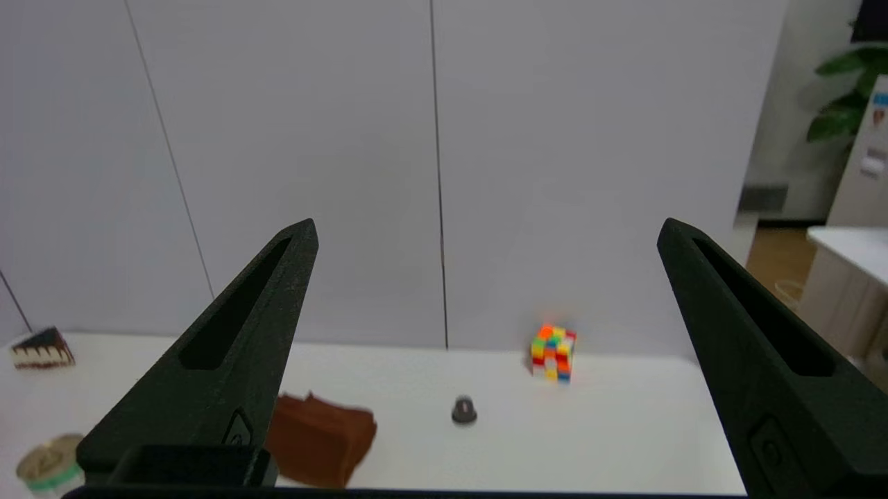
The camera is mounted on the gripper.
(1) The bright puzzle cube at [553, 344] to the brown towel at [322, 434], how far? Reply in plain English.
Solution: It's about 0.351 m.
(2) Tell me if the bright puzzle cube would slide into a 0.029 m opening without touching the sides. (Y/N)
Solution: N
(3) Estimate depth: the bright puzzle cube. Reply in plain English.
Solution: It's about 0.682 m away.
